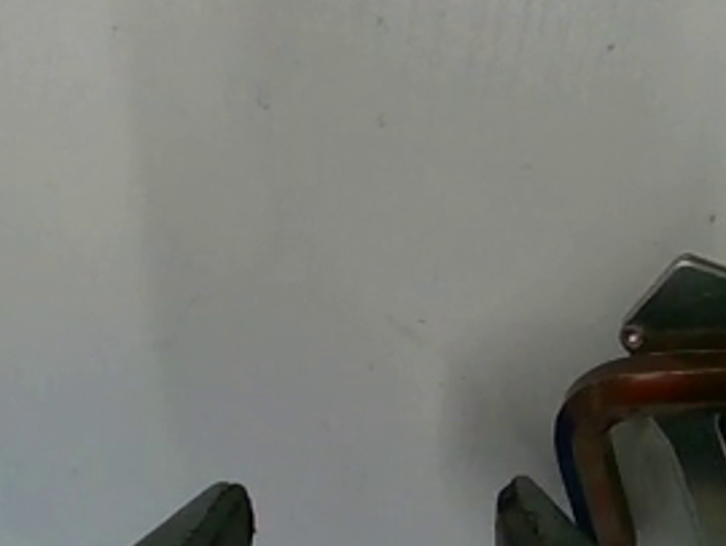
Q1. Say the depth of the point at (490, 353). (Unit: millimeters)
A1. 172

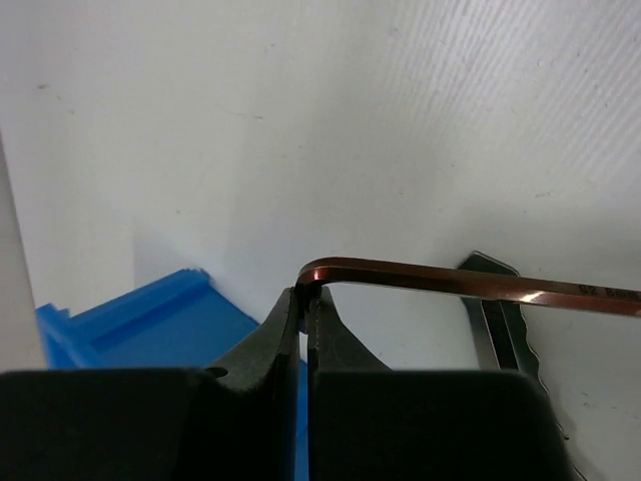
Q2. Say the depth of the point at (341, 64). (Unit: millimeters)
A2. 195

